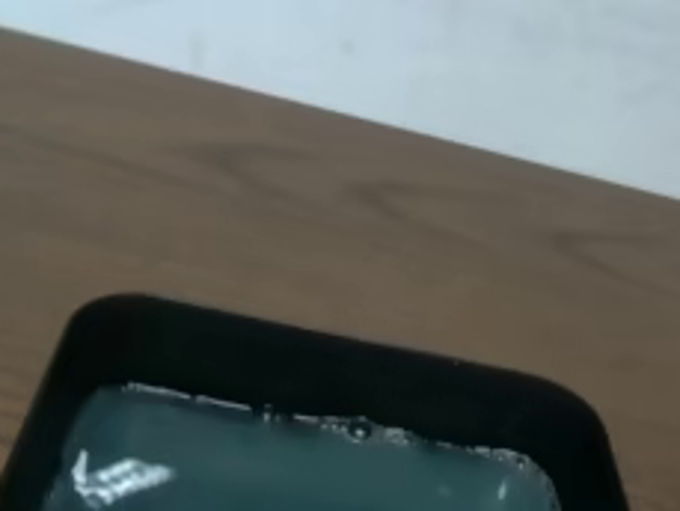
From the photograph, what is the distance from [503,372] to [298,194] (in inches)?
7.89

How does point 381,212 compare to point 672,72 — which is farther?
point 672,72

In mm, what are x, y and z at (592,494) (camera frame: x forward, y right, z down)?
(326, 88, 83)

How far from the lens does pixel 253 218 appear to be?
0.478m

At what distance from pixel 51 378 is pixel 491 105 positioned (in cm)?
37.8

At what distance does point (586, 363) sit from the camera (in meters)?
0.440

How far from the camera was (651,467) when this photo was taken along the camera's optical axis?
1.273 ft

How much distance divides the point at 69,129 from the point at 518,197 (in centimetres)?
25.6

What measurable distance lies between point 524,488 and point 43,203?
24.6 cm

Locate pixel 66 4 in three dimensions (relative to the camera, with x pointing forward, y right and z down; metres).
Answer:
(0.583, -0.159, -0.147)

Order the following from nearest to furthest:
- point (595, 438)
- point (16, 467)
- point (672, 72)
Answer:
point (16, 467) → point (595, 438) → point (672, 72)

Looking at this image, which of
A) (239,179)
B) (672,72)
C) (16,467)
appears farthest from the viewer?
(672,72)

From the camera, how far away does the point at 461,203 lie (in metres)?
0.548

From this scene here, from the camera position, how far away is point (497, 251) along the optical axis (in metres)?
0.510

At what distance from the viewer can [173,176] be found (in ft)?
1.614

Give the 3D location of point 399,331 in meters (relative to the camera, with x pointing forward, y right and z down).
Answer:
(0.427, 0.027, 0.034)

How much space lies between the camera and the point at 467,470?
1.150 ft

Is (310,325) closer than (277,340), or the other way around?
(277,340)

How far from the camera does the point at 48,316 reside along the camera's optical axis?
0.379 meters

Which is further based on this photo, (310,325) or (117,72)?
(117,72)

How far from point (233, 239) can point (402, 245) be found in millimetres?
88

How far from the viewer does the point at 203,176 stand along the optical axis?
0.500 metres

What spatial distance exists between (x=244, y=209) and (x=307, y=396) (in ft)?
0.510
